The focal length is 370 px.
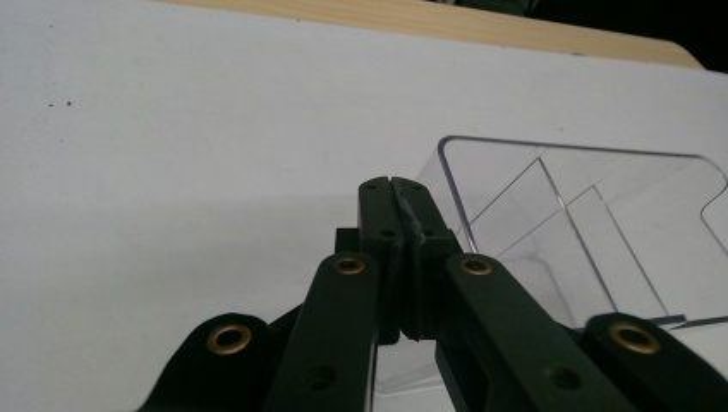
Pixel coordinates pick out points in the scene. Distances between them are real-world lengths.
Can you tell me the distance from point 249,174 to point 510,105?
22.5 cm

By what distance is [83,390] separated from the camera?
136 mm

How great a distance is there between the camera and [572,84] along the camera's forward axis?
356mm

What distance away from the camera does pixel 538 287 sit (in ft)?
0.736

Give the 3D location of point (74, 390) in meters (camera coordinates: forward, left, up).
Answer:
(0.135, 0.105, -0.068)

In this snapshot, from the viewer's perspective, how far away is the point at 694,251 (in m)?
0.274

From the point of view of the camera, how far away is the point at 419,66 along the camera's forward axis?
11.94 inches

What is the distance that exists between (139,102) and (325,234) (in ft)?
0.426

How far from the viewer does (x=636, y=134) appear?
0.341 m

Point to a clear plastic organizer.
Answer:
(586, 232)

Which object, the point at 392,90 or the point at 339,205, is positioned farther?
the point at 392,90

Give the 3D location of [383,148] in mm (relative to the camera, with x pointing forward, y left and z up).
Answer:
(244, -14, 37)

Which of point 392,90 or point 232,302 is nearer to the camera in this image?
point 232,302

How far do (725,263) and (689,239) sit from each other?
0.102 feet

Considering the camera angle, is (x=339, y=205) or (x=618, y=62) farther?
(x=618, y=62)

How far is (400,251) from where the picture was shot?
8.5 cm

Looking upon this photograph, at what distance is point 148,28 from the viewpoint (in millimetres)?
240

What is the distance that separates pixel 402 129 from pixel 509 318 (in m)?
0.209
